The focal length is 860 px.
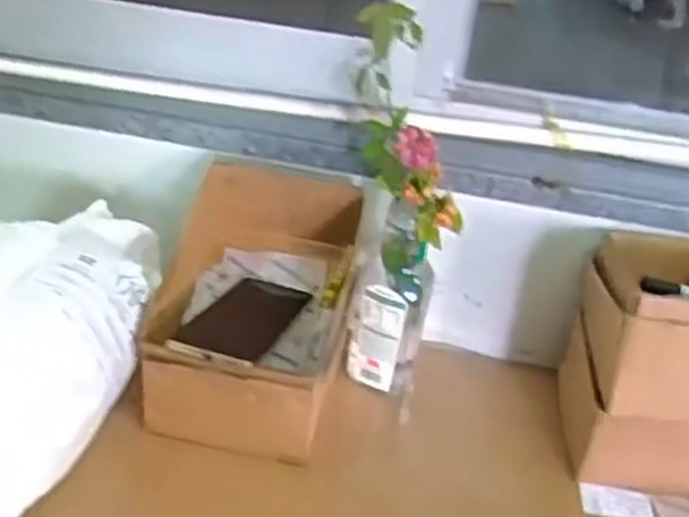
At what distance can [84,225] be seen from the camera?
0.765 m

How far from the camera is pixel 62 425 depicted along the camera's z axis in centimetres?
61.4

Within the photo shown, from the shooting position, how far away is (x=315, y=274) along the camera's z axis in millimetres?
828

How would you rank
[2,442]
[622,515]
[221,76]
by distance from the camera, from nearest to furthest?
[2,442] < [622,515] < [221,76]

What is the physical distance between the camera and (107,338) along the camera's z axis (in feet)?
2.162

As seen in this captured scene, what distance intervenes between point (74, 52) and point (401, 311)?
422 millimetres

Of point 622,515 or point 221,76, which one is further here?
point 221,76

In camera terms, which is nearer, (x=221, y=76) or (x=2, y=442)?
(x=2, y=442)

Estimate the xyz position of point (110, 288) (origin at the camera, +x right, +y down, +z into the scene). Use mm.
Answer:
(-184, 24, 678)

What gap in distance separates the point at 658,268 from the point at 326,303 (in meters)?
0.303

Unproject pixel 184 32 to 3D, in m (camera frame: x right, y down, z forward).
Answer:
(-0.150, -0.212, 0.812)

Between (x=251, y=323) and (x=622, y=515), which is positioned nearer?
(x=622, y=515)

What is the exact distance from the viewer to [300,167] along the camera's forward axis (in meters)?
0.806

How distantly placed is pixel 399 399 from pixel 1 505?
384 mm

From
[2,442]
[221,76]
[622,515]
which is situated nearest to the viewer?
[2,442]

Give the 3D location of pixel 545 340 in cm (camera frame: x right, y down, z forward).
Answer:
(19.8, 8.1, 84.0)

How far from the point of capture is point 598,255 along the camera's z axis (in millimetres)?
777

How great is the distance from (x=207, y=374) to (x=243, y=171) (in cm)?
21.5

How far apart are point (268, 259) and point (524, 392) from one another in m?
0.289

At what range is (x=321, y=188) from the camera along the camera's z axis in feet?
2.614

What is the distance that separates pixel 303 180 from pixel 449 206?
155mm

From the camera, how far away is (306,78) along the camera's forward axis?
2.481 feet

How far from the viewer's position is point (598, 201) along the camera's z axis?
30.85 inches
